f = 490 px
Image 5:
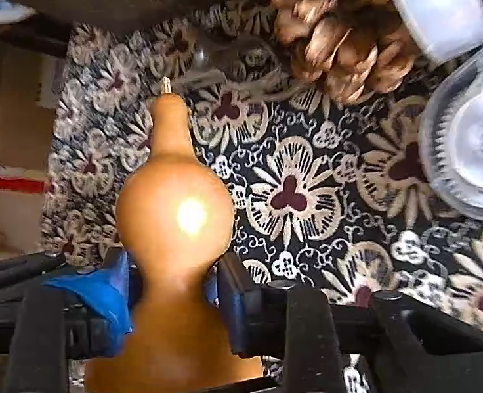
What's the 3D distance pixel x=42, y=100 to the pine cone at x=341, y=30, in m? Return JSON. {"result_m": 1.180}
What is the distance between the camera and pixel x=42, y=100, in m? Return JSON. {"result_m": 1.172}
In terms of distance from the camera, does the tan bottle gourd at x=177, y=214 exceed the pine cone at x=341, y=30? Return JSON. {"result": false}
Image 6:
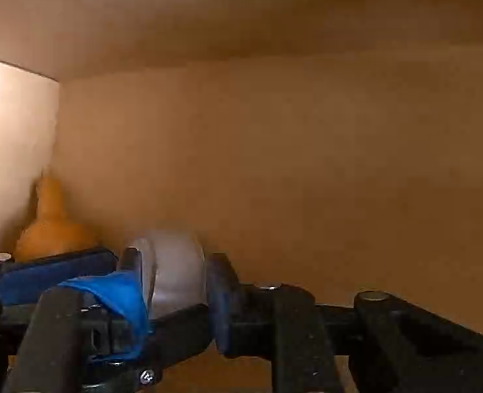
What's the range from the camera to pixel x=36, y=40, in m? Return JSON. {"result_m": 0.190}
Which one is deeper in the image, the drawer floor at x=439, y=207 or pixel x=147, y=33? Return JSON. {"result": "pixel x=147, y=33"}
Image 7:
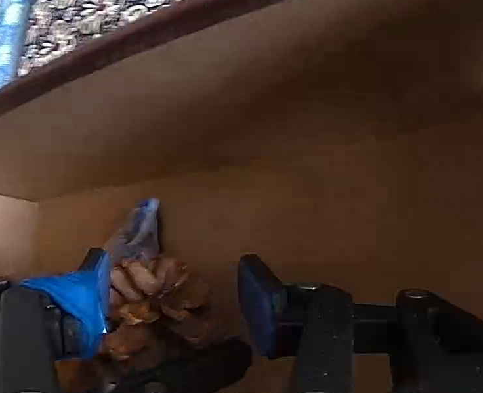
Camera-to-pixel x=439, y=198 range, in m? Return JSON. {"result_m": 0.165}
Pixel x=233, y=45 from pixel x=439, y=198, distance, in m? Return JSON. {"result_m": 0.096}
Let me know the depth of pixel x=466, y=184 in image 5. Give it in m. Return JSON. {"result_m": 0.141}
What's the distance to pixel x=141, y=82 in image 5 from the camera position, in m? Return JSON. {"result_m": 0.250}
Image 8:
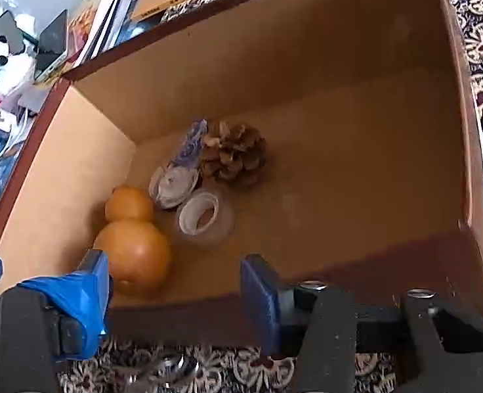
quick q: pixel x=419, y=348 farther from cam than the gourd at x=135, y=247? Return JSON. {"result": false}
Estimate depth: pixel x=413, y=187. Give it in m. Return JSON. {"result_m": 0.282}
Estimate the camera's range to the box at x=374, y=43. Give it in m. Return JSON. {"result_m": 0.317}
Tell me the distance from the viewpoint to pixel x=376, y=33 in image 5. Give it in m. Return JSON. {"result_m": 0.142}
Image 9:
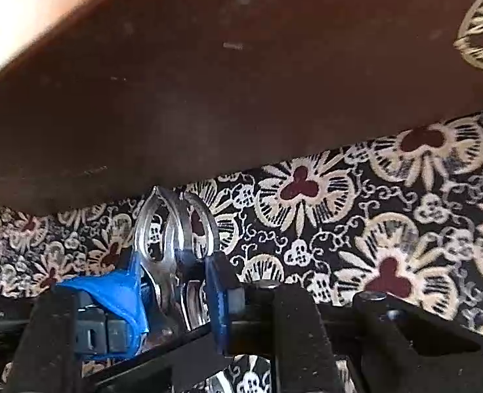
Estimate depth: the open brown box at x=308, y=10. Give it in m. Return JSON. {"result_m": 0.090}
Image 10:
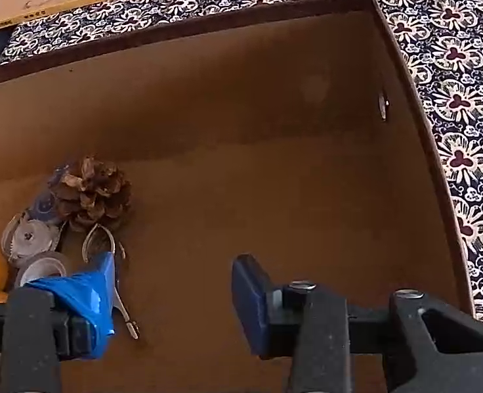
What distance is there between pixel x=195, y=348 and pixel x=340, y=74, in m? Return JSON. {"result_m": 0.177}
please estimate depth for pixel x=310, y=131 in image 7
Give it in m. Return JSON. {"result_m": 0.175}
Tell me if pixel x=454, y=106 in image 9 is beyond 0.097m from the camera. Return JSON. {"result": true}
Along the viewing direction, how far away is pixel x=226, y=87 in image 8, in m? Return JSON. {"result_m": 0.378}
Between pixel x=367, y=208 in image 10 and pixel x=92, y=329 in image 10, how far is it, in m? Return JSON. {"result_m": 0.221}
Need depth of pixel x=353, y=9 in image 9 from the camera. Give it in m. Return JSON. {"result_m": 0.090}
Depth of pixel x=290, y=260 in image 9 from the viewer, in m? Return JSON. {"result_m": 0.171}
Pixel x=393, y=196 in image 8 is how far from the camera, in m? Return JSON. {"result_m": 0.286}
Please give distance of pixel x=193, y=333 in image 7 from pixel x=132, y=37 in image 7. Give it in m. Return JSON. {"result_m": 0.120}
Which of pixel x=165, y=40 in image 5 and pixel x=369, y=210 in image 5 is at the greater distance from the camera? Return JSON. {"result": "pixel x=165, y=40 in image 5"}
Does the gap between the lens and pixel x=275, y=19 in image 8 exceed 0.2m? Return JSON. {"result": true}
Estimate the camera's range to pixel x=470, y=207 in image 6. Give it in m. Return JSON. {"result_m": 0.143}
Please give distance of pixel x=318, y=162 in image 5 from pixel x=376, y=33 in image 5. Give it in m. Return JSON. {"result_m": 0.054}
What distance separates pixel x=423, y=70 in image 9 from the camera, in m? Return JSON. {"result_m": 0.113}
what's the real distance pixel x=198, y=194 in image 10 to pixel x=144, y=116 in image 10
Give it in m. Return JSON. {"result_m": 0.061}
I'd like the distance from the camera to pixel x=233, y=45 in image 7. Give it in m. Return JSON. {"result_m": 0.114}
